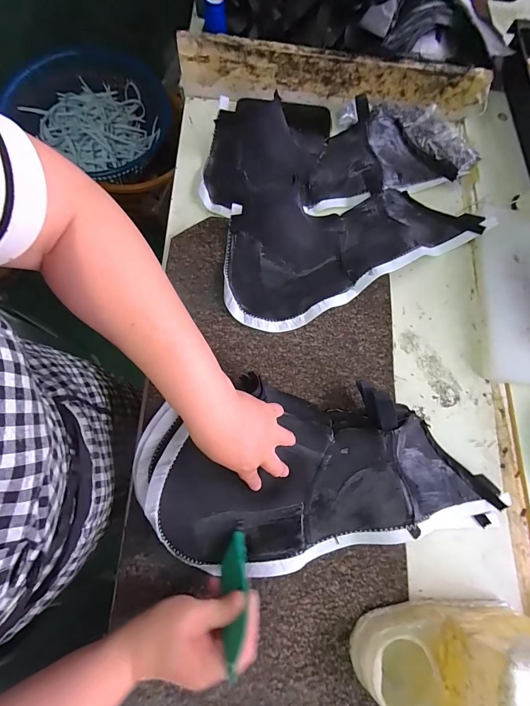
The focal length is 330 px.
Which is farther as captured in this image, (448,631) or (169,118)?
(169,118)

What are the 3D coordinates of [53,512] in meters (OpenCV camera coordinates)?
(-0.169, 0.128, 0.264)

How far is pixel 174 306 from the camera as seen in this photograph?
0.923 ft

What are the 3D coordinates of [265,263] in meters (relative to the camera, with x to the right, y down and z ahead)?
(0.000, -0.136, 0.502)

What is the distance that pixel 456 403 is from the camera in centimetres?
48.5

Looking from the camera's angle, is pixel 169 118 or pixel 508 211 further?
pixel 169 118

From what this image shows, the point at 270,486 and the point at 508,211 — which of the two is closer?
the point at 270,486

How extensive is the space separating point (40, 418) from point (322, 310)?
0.356 m

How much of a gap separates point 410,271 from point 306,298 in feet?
0.622

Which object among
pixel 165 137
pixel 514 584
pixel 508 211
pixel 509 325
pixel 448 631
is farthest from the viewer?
pixel 165 137

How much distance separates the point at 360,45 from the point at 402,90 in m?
0.110

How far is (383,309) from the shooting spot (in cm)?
50.1

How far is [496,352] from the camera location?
507 mm

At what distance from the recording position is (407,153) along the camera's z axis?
0.596m

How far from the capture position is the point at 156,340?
0.273m

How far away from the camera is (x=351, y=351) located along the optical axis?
1.569ft

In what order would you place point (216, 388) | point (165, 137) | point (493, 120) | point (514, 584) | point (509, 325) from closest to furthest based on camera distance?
point (216, 388) → point (514, 584) → point (509, 325) → point (493, 120) → point (165, 137)

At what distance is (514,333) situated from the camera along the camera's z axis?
0.509 meters

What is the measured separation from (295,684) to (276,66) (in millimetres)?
883

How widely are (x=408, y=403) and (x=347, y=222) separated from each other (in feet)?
0.998

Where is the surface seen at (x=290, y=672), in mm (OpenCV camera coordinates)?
(28, 355, 367)

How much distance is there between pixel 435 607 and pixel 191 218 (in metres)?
0.621

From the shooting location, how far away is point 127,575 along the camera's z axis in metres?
0.380
